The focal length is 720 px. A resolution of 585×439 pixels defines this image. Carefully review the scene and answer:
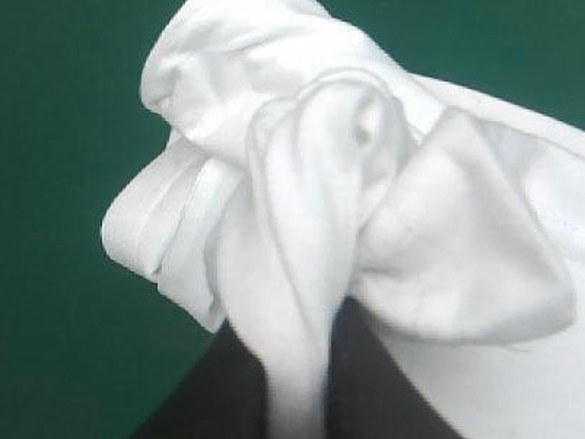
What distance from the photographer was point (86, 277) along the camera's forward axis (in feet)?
1.114

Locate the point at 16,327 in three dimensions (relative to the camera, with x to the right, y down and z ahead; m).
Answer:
(-0.134, 0.052, 0.357)

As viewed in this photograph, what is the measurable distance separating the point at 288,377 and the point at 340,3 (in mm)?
234

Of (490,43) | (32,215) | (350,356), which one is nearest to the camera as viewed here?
(350,356)

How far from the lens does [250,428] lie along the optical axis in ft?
0.266

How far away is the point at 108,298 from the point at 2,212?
101 millimetres

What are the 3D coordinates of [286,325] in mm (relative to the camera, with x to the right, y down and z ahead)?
(-1, 14, 98)

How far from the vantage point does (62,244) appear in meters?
0.355

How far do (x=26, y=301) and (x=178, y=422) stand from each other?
30.1cm

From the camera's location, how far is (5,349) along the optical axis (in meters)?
0.354

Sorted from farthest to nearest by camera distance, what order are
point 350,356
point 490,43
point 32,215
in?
point 32,215 → point 490,43 → point 350,356

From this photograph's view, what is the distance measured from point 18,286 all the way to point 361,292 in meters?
0.284

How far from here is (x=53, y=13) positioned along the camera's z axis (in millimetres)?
411

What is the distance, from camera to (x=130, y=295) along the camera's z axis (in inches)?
12.67

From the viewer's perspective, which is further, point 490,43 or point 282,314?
point 490,43

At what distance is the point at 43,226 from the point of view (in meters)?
0.366

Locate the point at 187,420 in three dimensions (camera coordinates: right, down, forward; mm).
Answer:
(-12, 22, 82)

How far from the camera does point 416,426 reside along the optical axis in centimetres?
8.2

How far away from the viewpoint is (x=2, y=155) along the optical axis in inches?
15.73

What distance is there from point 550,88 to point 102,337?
213 millimetres

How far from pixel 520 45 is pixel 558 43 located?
0.51 inches

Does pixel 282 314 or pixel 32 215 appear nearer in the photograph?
pixel 282 314

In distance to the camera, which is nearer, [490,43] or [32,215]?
[490,43]
